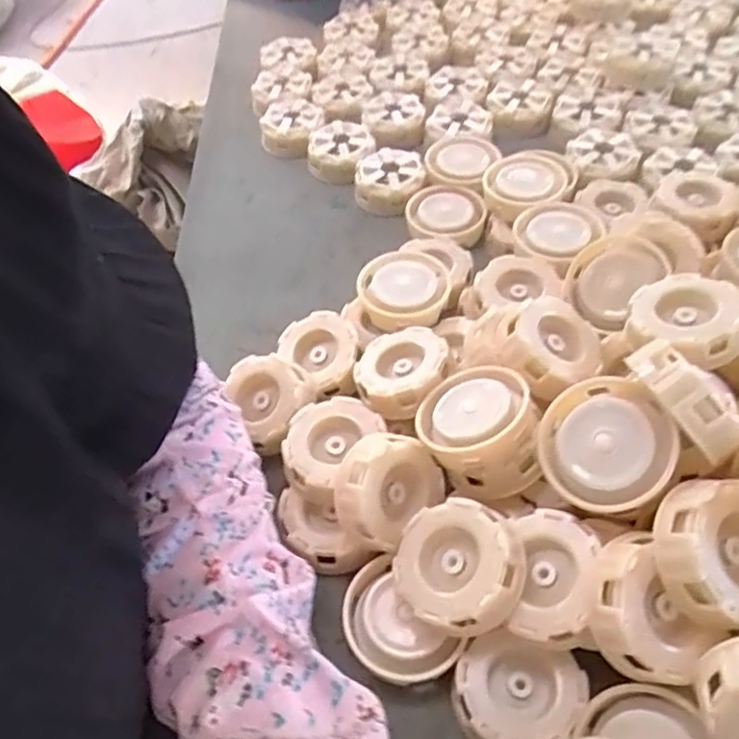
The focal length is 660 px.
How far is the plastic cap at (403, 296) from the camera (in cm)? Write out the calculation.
Endpoints: (356, 291), (451, 291)
True size ≈ 6.6 cm
Size in the image = 451 - 356 = 95 px
Distance from the camera = focal length * true size / size in the image = 660 * 6.6 / 95 = 45.9 cm
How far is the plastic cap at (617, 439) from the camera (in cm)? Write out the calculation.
Endpoints: (536, 447), (681, 447)
True size ≈ 7.0 cm
Size in the image = 681 - 536 = 145 px
Distance from the camera = focal length * true size / size in the image = 660 * 7.0 / 145 = 31.9 cm
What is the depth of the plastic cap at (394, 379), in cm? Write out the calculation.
Endpoints: (430, 328), (370, 408)
True size ≈ 6.1 cm
Size in the image = sqrt((430 - 370)^2 + (408 - 328)^2) = 100 px
Distance from the camera = focal length * true size / size in the image = 660 * 6.1 / 100 = 40.3 cm
